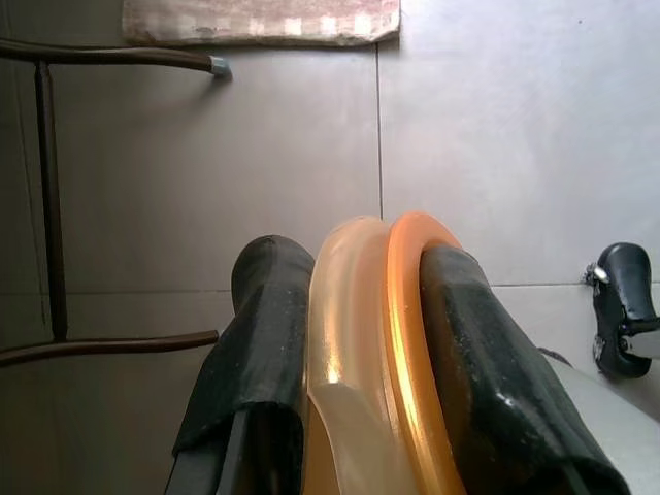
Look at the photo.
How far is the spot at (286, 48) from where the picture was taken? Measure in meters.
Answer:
0.631 meters
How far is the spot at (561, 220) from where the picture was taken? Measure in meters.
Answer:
0.619 meters
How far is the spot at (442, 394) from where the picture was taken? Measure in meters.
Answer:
0.063 meters
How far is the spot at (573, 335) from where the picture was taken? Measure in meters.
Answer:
0.633 meters
